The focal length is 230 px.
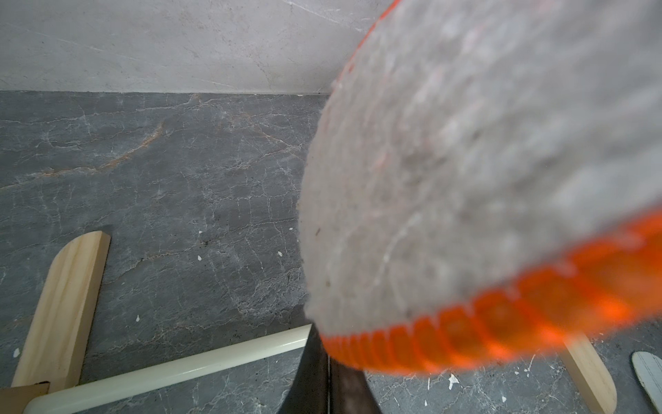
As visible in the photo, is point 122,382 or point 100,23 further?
point 100,23

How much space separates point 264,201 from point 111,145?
0.18m

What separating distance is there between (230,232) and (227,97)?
0.19m

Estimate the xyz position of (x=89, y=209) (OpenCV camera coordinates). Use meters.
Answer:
(-0.230, 0.011, 0.220)

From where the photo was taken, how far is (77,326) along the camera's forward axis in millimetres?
170

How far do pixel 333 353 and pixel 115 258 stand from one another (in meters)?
0.23

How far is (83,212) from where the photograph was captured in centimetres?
21.8

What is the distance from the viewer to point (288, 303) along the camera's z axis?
8.20 inches

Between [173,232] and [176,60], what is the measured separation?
0.22 meters

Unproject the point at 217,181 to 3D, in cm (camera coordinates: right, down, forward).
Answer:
(-12.5, -1.7, 25.6)

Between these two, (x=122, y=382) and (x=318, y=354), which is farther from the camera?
(x=122, y=382)

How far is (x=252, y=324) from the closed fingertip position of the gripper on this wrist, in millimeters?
131

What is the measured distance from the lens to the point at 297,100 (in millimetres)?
340

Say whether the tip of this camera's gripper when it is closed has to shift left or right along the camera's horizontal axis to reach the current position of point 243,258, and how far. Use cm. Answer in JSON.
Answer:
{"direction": "left", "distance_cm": 8.3}

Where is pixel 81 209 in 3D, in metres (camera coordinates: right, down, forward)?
(-0.237, 0.010, 0.220)

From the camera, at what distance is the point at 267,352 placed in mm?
172

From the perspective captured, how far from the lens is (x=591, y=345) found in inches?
8.68

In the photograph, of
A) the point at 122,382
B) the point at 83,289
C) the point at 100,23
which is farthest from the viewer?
the point at 100,23

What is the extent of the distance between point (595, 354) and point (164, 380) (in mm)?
366

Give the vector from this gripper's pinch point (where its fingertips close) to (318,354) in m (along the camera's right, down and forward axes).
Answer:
(-0.004, -0.005, -0.023)

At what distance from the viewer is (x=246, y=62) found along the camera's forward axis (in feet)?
1.05

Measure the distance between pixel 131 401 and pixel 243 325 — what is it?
0.270ft

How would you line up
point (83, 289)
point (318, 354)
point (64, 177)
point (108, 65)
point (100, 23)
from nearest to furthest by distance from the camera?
point (318, 354) < point (83, 289) < point (64, 177) < point (100, 23) < point (108, 65)

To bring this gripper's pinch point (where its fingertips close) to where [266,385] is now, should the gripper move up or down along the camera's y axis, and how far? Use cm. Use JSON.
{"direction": "down", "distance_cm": 8.5}

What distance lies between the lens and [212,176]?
0.847 ft

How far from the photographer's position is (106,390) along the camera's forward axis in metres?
0.15

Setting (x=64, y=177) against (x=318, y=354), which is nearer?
(x=318, y=354)
